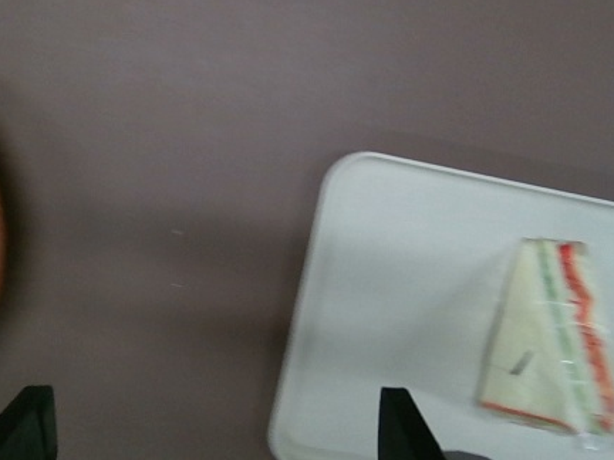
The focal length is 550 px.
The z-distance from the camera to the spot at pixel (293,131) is 422 millimeters.
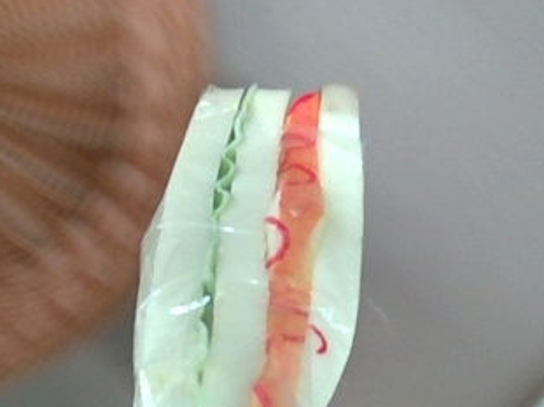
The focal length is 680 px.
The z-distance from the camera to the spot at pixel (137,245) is 293 millimeters.
